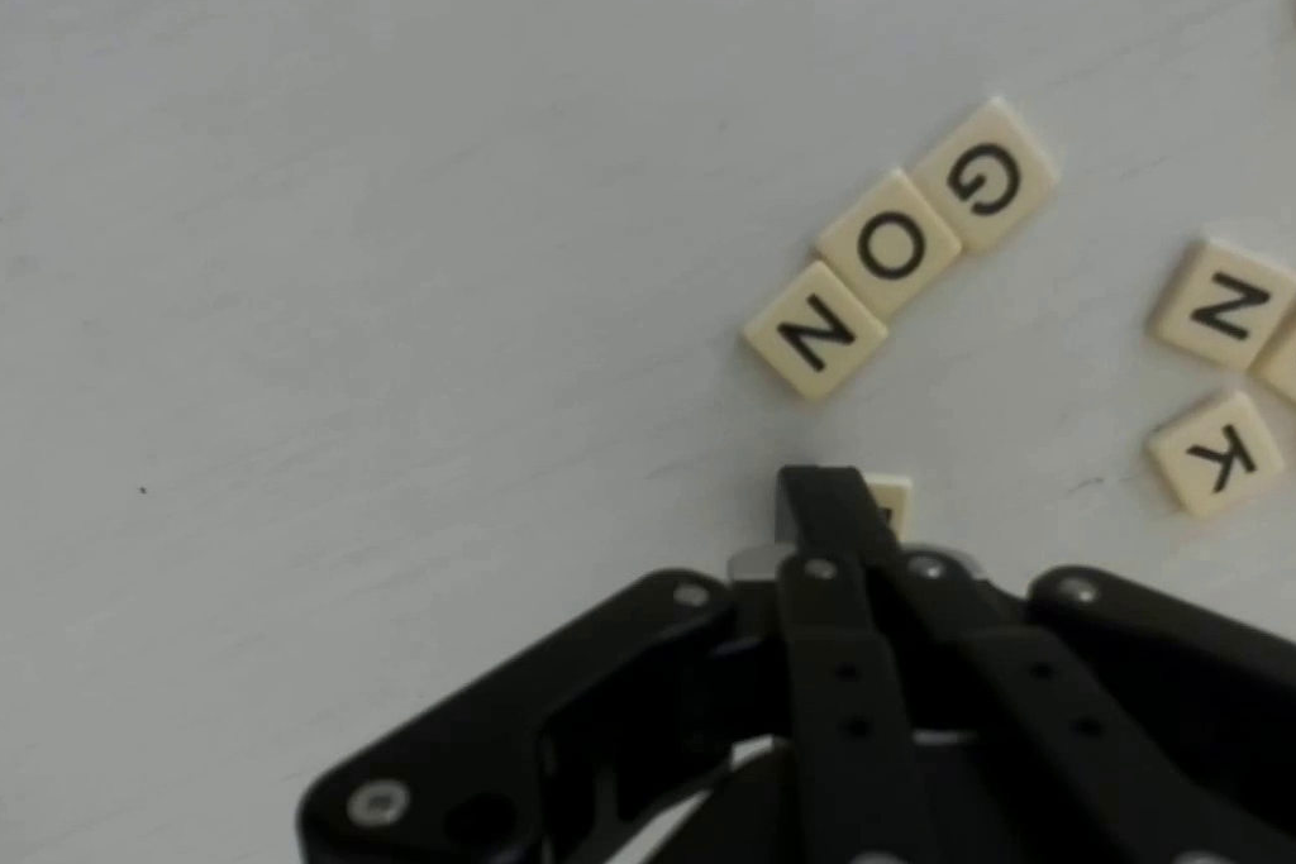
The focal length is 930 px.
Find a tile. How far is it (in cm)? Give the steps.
Pixel: (987, 176)
Opposite edges: (942, 216), (1033, 138)
Span in pixels = √((1033 - 942)² + (216 - 138)²) = 120 px
Real span ≈ 1.9 cm
Depth = focal length · real span / span in pixels = 930 · 1.9 / 120 = 14.7 cm
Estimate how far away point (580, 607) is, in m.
0.182
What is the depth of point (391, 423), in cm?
16.9
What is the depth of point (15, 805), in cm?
19.6
